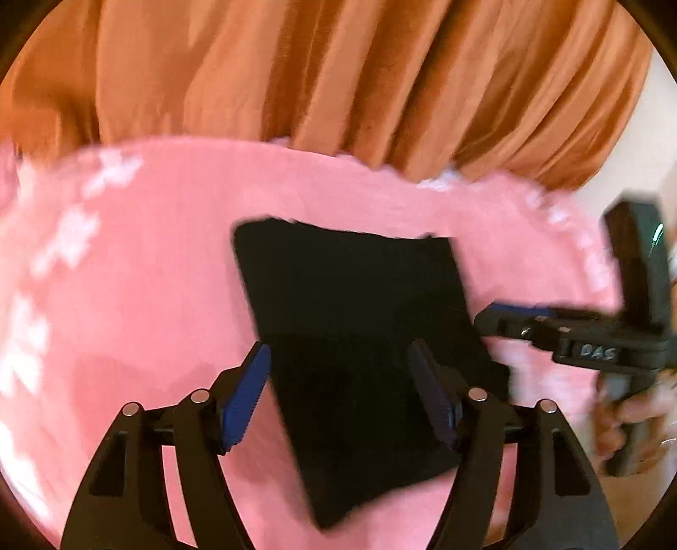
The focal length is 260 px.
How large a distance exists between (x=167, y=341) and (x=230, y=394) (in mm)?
138

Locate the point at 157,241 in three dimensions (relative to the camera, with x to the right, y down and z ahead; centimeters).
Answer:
(-19.0, -4.1, 22.6)

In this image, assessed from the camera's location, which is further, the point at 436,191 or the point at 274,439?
the point at 436,191

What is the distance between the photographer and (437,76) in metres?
0.30

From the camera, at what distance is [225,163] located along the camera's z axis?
33.6 cm

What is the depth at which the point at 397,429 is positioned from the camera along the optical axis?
0.589 ft

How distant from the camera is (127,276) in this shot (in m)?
0.19

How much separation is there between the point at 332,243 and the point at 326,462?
0.677ft

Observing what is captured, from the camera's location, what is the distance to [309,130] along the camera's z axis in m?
0.37

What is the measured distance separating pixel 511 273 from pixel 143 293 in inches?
20.33

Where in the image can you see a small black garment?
[359,322]

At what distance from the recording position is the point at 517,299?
1.110 feet

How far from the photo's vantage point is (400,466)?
0.16 meters

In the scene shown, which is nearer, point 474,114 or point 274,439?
point 274,439

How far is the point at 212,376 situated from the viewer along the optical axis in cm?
16.7

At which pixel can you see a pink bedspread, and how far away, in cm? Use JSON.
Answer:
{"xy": [140, 270], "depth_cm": 19.9}

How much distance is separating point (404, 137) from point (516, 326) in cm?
38.3

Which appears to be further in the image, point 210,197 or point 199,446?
point 210,197

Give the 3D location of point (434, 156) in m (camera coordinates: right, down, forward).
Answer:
(0.182, -0.232, 0.426)
